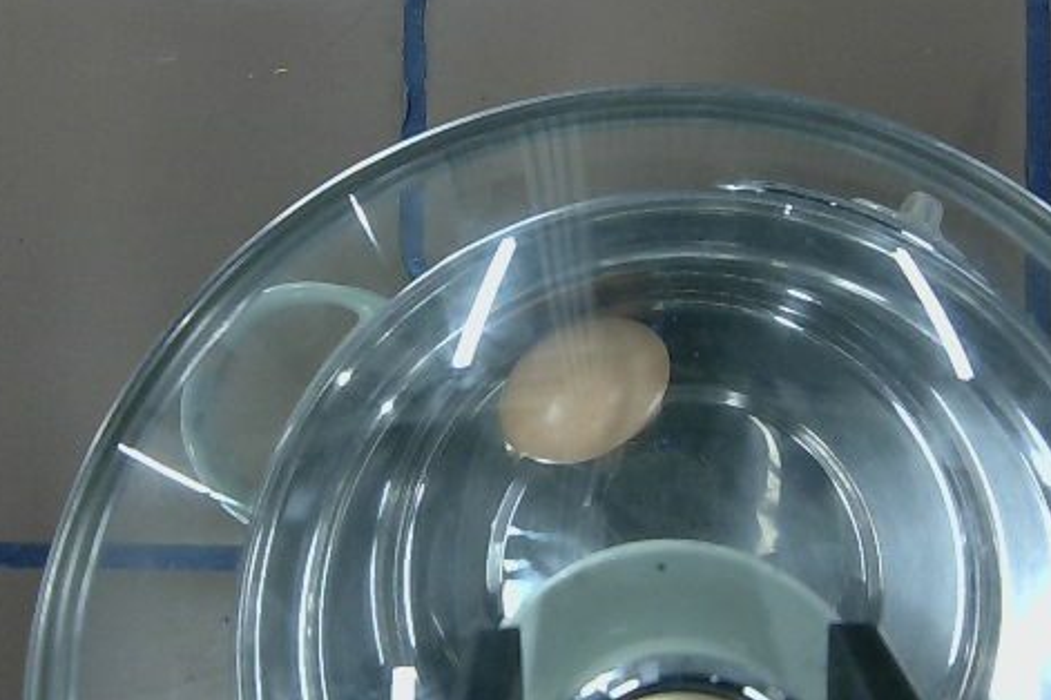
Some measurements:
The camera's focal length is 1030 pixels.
To fit around the egg, the fingers should spread five centimetres.
